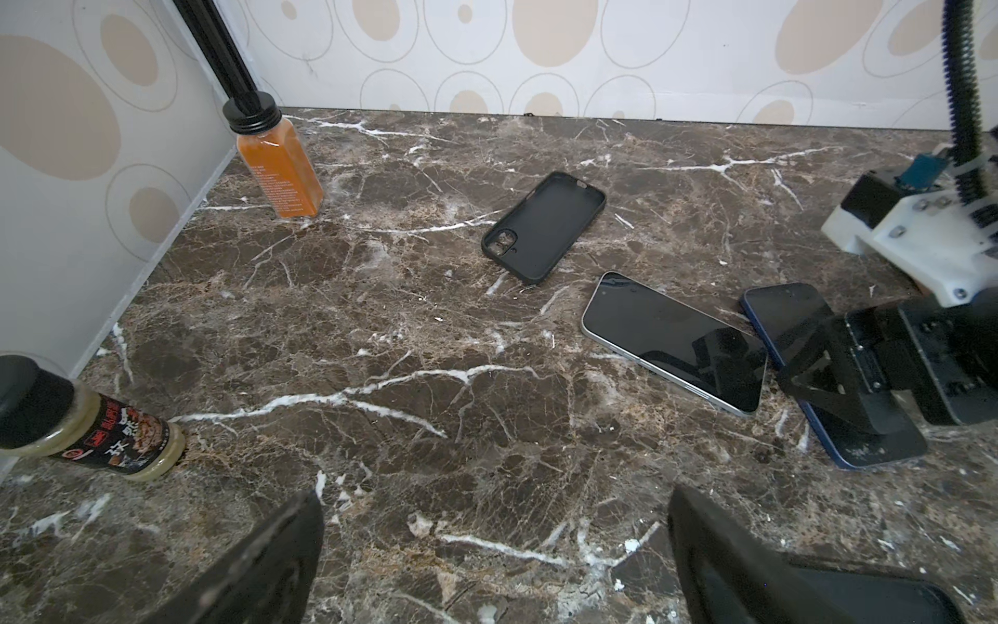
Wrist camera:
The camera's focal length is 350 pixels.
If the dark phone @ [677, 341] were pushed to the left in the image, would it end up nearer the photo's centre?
yes

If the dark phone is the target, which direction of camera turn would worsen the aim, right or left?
left

